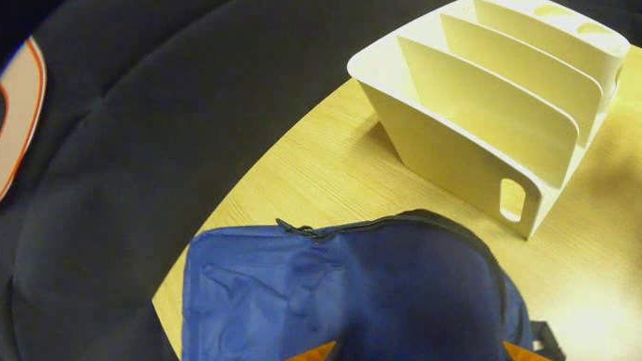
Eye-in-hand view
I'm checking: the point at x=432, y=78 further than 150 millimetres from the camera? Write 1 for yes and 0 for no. 1
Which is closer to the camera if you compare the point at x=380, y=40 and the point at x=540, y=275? the point at x=540, y=275
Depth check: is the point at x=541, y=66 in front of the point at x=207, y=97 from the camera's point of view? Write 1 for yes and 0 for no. 1
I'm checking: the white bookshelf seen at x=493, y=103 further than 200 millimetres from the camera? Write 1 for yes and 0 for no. 1
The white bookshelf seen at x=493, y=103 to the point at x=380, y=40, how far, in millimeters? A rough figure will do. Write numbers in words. one hundred fifty-five millimetres
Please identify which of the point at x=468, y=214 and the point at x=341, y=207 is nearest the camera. the point at x=468, y=214
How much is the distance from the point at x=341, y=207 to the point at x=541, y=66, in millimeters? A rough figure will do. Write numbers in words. three hundred forty-six millimetres
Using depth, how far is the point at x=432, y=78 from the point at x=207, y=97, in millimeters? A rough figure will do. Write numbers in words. three hundred twenty-three millimetres
